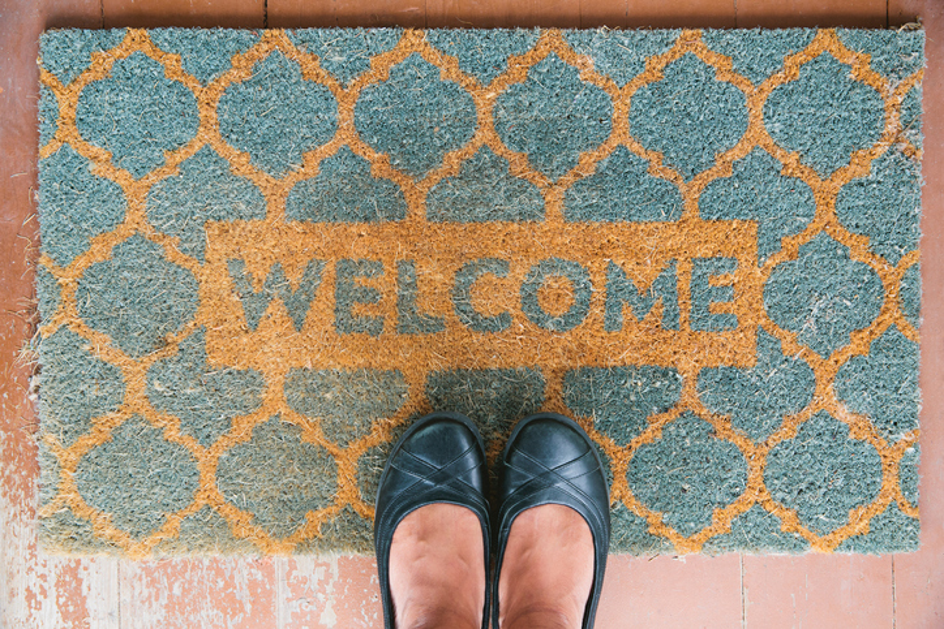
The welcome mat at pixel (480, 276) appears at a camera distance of fifty-four centimetres.
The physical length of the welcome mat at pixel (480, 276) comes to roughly seventy-five centimetres.
